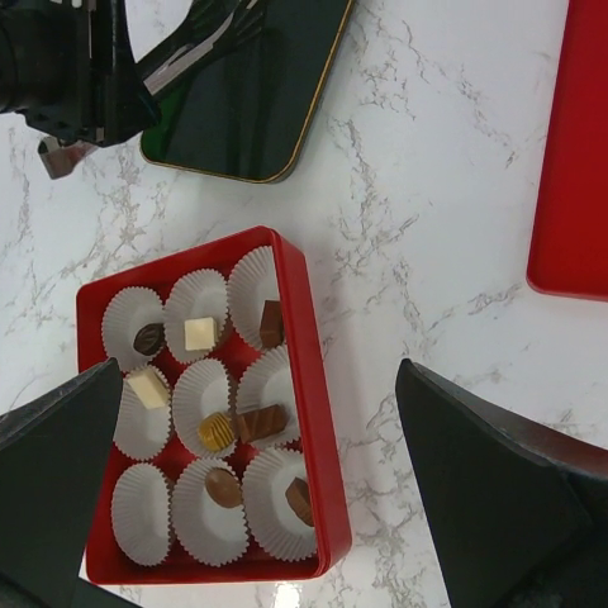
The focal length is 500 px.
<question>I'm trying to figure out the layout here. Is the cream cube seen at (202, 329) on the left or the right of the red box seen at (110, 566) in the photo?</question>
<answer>right</answer>
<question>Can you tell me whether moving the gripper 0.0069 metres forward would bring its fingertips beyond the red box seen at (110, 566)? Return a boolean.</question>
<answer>false</answer>
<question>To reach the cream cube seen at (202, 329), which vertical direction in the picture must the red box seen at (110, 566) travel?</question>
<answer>up</answer>
